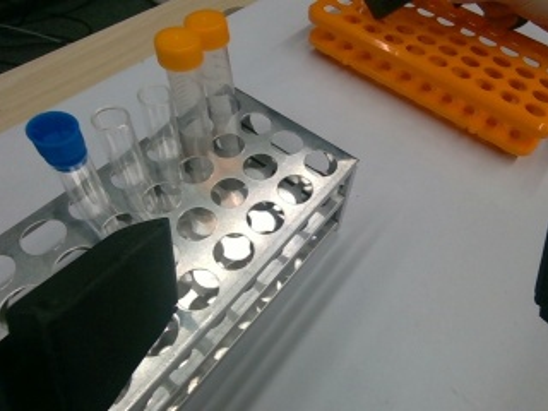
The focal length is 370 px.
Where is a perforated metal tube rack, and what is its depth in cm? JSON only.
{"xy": [254, 213], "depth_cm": 18.6}
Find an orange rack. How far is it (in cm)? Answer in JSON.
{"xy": [480, 72], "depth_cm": 31.9}
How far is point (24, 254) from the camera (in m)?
0.160
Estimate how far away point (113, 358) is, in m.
0.066
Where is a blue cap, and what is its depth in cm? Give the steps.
Location: (53, 125)
Edge pixels: (46, 112), (66, 170)
Span in the image = sqrt((66 - 46)^2 + (170 - 112)^2) = 61 px
True span ≈ 2.2 cm
Distance from the camera = focal length * true span / span in the image = 370 * 2.2 / 61 = 13.3 cm
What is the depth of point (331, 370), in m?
0.218
